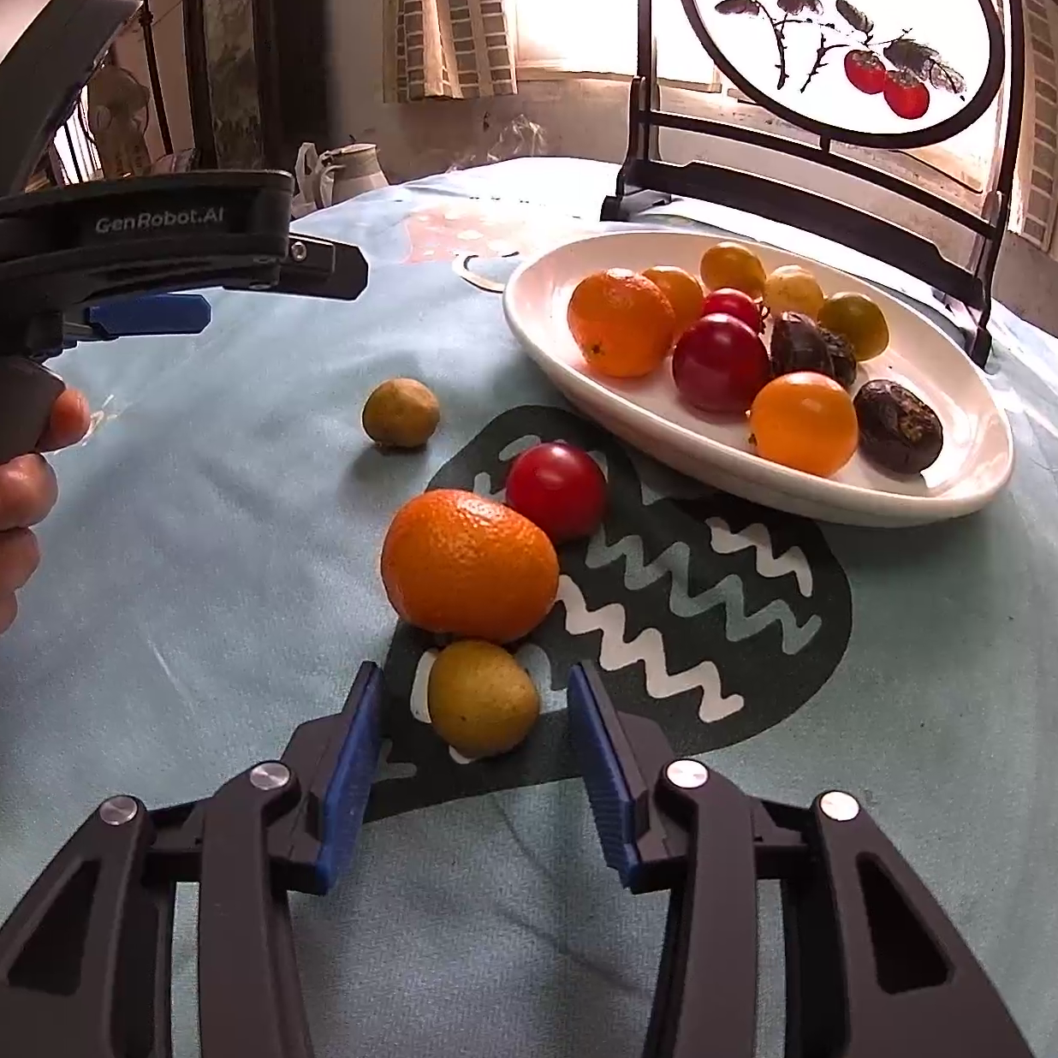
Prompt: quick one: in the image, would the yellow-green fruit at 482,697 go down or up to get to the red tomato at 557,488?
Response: Up

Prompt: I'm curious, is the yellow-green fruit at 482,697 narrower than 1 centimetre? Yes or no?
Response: No

